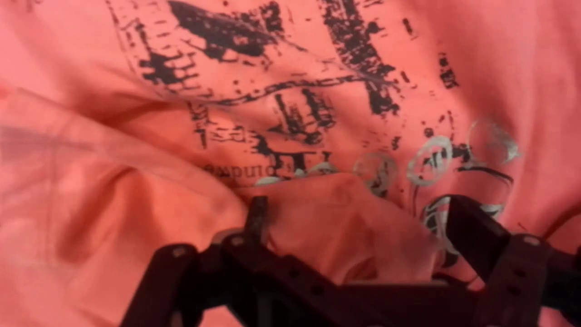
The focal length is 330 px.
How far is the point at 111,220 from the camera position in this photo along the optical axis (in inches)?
6.34

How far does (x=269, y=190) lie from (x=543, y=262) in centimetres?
10.9

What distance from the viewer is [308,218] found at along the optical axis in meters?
0.161

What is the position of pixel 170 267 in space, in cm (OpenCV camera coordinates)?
(-3.7, 3.1, 10.1)

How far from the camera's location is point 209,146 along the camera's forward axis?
0.166 meters

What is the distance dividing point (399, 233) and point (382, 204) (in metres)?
0.015

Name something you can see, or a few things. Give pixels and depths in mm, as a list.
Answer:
- shirt [336,218]: 160 mm

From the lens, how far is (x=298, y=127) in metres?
0.151

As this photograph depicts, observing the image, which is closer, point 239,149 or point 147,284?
point 147,284

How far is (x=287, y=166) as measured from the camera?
0.165 metres

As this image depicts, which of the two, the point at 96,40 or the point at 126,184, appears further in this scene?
the point at 126,184

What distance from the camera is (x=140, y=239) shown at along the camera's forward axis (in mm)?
163

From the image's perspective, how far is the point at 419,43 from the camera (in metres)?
0.149

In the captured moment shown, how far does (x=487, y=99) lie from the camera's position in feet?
0.496

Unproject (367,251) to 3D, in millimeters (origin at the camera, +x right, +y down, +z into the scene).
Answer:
(36, 41, 158)

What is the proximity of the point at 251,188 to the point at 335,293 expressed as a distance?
0.091 meters

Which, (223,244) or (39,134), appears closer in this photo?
(223,244)

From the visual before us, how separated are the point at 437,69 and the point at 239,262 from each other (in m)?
0.120
